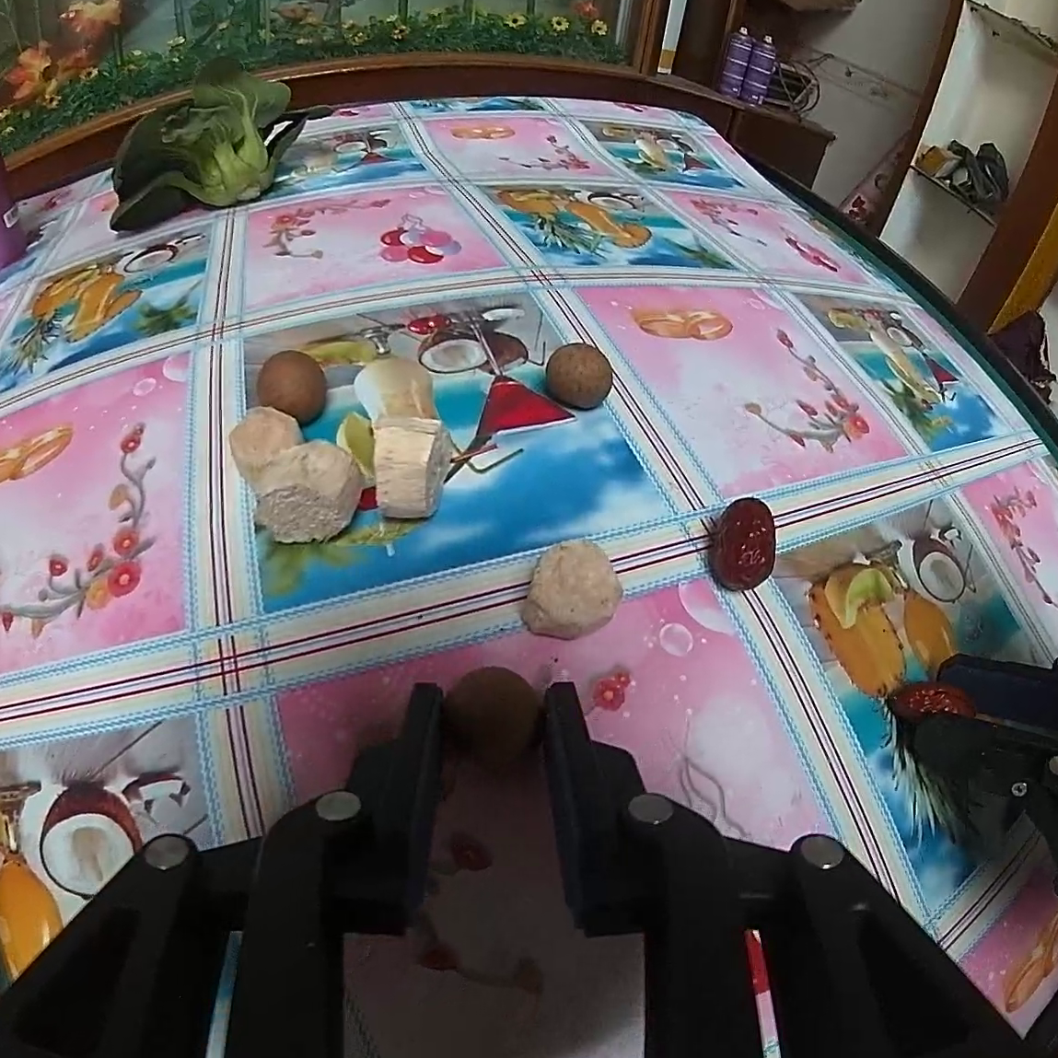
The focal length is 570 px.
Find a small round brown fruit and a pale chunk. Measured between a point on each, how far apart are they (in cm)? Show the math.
Small round brown fruit: pixel (491, 702), depth ≈ 11.6 cm
Pale chunk: pixel (574, 588), depth ≈ 13.6 cm
Gap across the image ≈ 3.0 cm
Depth gap = 13.6 − 11.6 = 2.0 cm
Distance = √(gap across the image² + depth gap²) = √(3.0² + 2.0²) = 3.6 cm
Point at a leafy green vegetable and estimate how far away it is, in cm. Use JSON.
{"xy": [211, 152], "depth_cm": 24.1}
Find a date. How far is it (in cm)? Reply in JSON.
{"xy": [932, 702], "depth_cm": 12.8}
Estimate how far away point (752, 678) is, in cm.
14.1
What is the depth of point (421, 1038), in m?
0.087
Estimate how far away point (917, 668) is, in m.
0.145
